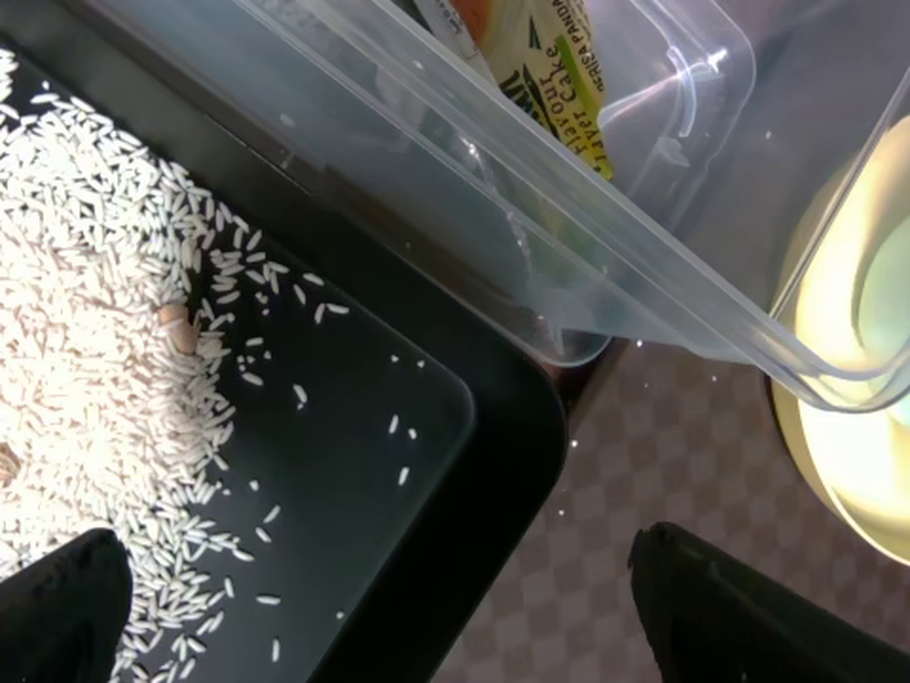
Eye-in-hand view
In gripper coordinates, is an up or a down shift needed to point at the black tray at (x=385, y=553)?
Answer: You'd move down.
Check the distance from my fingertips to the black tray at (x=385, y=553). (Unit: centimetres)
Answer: I'd put it at 11.4 cm.
